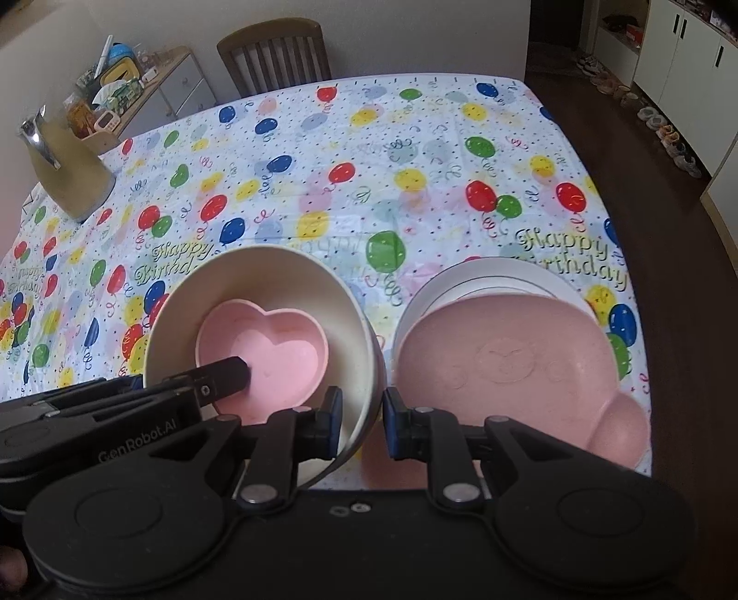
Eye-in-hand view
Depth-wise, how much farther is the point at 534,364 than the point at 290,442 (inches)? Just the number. 7.7
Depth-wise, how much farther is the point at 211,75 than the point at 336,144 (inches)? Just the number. 22.3
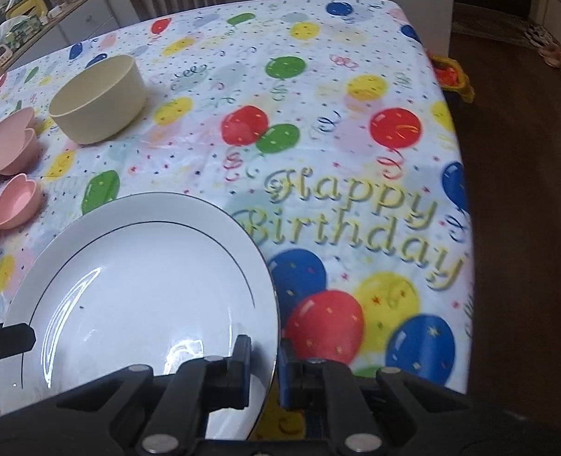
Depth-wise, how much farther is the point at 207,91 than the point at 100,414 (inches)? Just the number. 10.9
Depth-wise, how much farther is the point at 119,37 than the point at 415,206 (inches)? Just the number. 11.3
